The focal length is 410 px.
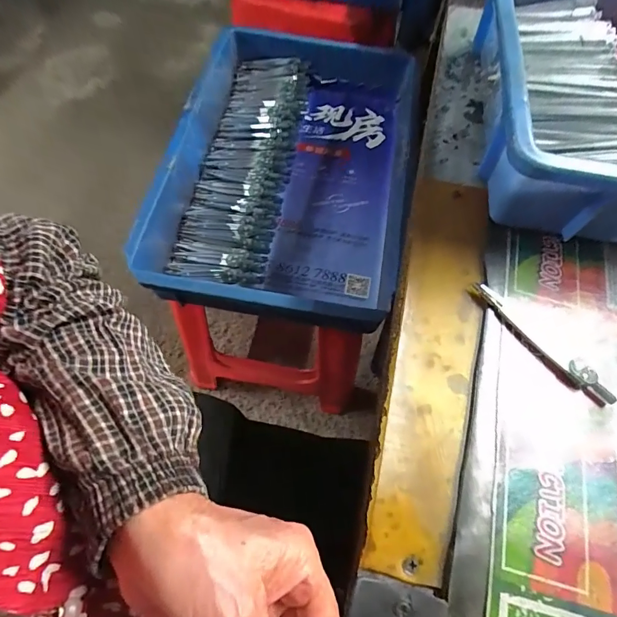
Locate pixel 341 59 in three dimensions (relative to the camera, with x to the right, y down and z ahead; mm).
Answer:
(47, -355, 578)

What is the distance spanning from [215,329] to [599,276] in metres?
0.795

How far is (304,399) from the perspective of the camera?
89.7 cm

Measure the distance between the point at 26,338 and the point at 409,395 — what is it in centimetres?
23.6

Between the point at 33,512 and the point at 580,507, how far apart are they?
11.55 inches

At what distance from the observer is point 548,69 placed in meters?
0.343

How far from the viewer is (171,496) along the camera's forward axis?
190mm

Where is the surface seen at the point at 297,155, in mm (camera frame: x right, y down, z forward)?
(-15, -212, 561)

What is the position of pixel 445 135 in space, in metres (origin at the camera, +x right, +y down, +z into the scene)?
(0.124, -0.158, 0.369)

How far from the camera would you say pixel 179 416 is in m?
0.224

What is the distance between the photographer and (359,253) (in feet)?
1.665

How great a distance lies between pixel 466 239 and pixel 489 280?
0.037 meters

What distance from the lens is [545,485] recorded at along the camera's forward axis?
0.241 m

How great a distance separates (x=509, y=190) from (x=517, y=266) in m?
0.056

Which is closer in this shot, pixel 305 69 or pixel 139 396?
pixel 139 396

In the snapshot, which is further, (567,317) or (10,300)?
(567,317)

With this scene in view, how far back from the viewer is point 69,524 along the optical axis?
0.210 meters

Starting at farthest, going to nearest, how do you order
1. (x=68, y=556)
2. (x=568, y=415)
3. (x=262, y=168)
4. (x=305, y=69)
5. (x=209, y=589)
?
1. (x=305, y=69)
2. (x=262, y=168)
3. (x=568, y=415)
4. (x=68, y=556)
5. (x=209, y=589)

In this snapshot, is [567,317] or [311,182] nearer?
[567,317]

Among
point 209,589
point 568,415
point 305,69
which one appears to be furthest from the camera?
point 305,69

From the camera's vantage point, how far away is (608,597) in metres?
0.217

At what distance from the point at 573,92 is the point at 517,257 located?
146mm

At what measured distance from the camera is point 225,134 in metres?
0.562
